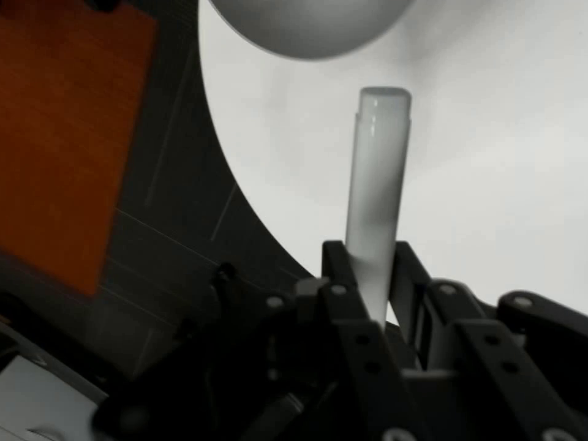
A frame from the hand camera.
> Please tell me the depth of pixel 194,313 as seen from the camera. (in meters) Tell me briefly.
Seen from the camera, pixel 194,313 lies at a depth of 1.670 meters.
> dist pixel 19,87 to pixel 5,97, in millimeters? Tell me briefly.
Between pixel 19,87 and pixel 5,97, the distance is 76 millimeters.
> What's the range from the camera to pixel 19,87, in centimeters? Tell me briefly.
In this image, the depth of pixel 19,87 is roughly 133.5 centimeters.
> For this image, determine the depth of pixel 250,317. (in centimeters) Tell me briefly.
Pixel 250,317 is at a depth of 11.3 centimeters.
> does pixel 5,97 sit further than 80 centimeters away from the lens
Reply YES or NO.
YES
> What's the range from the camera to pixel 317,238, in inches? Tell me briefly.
Looking through the camera, pixel 317,238 is about 19.2 inches away.
